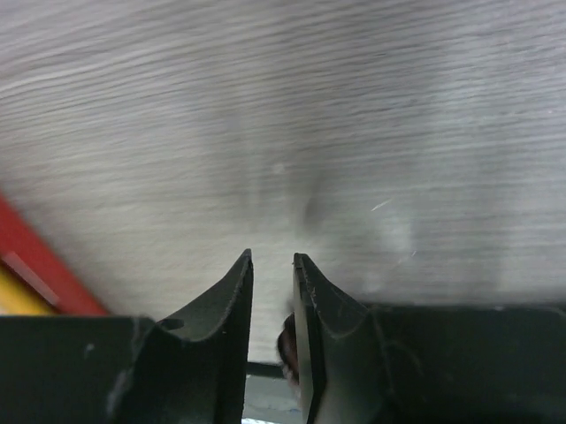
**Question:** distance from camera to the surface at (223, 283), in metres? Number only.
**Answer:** 0.103

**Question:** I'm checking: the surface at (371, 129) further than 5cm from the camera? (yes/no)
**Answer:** Yes.

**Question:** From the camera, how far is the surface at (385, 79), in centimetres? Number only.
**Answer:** 10.2

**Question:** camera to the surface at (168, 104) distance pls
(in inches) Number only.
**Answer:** 4.8

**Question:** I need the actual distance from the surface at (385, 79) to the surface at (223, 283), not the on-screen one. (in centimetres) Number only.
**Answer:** 7.7

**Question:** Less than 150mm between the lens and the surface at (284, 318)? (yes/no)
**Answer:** No.

